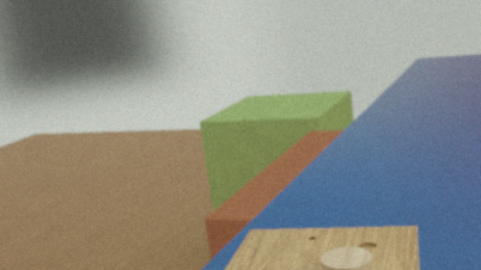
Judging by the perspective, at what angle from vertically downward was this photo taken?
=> Roughly 77 deg.
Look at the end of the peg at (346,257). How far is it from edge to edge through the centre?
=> Roughly 1.4 inches.
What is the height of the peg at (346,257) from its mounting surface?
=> Roughly 0.6 inches.
